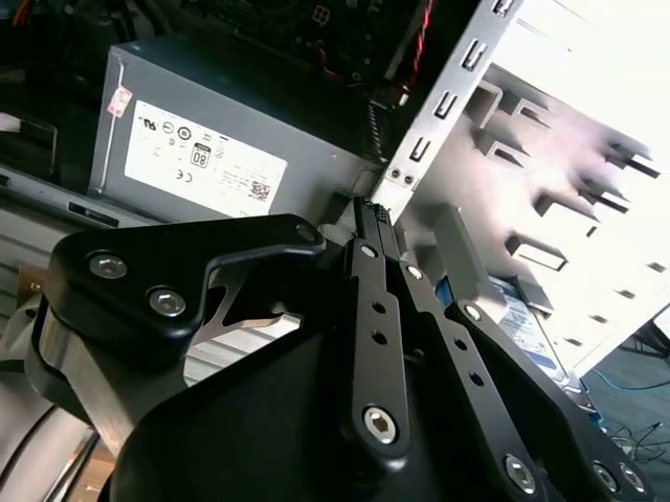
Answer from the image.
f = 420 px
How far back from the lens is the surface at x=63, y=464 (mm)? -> 407 millimeters
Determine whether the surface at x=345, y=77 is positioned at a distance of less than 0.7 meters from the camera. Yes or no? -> yes
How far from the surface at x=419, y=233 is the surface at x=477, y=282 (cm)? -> 12.8 centimeters
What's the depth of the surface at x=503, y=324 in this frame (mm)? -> 350 millimeters
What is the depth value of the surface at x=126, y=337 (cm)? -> 7.0 centimeters
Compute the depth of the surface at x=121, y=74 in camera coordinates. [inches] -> 7.5 inches
